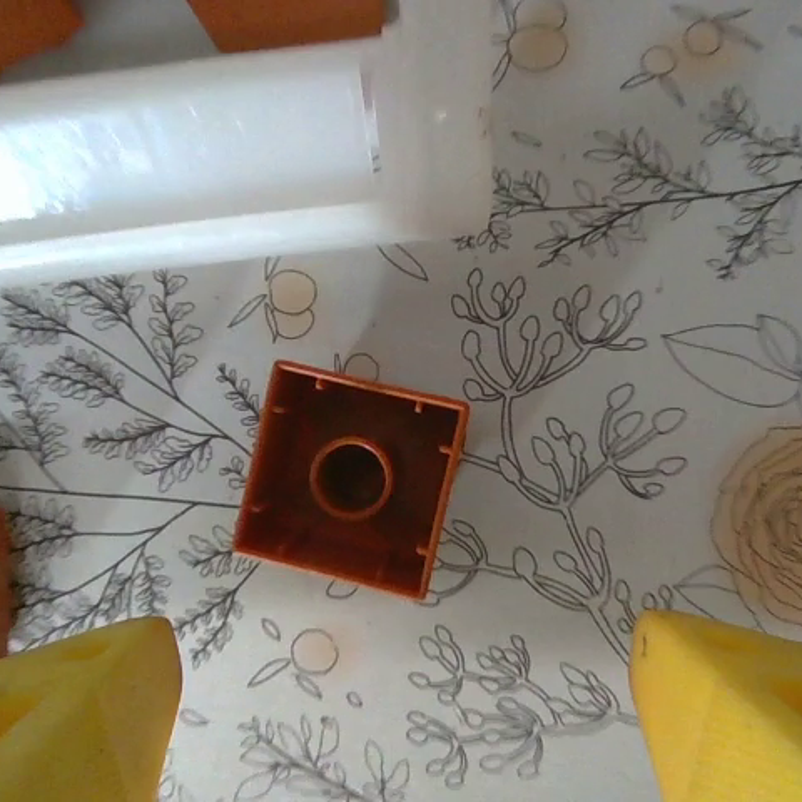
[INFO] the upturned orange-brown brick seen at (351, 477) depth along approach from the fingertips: 2.5cm
